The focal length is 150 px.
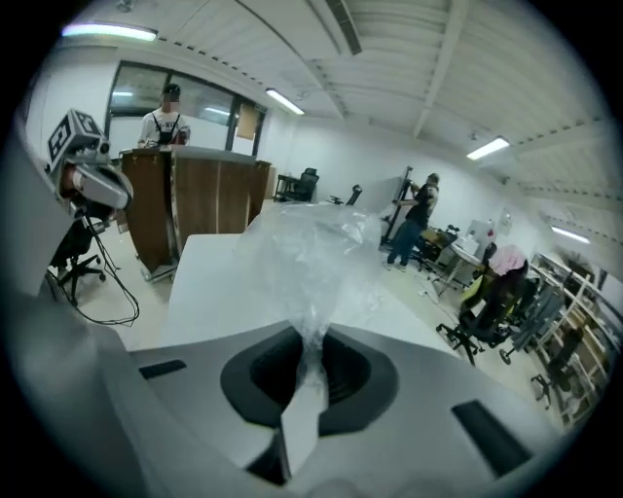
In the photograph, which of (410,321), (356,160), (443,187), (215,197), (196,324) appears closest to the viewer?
(196,324)

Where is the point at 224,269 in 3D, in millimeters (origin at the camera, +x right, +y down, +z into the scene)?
(-243, 60, 365)

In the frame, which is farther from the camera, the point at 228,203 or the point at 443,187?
the point at 443,187

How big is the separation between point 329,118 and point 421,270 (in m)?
4.341

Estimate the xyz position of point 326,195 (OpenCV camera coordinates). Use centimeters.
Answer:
(36.3, -141.9, 386.3)

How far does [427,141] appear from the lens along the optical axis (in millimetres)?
2357

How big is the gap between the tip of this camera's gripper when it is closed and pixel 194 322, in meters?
0.260

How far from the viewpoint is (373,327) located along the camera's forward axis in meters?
0.319

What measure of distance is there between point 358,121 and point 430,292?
4063 mm

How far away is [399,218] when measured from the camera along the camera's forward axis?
119.82 inches

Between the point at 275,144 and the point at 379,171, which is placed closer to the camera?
the point at 379,171

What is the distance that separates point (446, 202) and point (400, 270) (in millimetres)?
2069

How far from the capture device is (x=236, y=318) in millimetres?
257

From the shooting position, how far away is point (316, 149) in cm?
359.8

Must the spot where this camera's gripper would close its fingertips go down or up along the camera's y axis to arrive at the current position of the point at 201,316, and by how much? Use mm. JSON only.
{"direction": "down", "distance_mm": 82}

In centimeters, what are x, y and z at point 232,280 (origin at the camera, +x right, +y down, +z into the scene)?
(-20.6, 8.3, 34.1)

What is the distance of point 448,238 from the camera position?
2142 mm

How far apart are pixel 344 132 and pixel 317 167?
116.1cm

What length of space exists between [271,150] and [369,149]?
2681mm

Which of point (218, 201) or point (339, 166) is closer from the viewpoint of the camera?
point (218, 201)

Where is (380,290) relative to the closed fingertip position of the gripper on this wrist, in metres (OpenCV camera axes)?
(0.231, 0.089, 0.351)

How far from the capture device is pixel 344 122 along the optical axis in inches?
120.69

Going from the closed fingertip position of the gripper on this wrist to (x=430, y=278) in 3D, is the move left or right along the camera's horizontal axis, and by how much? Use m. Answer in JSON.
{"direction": "right", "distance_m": 2.185}

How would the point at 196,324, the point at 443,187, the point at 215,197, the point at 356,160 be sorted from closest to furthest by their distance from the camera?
1. the point at 196,324
2. the point at 215,197
3. the point at 443,187
4. the point at 356,160

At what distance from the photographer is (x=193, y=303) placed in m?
0.247

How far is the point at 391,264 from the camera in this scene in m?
2.402

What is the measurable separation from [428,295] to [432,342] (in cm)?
209.8
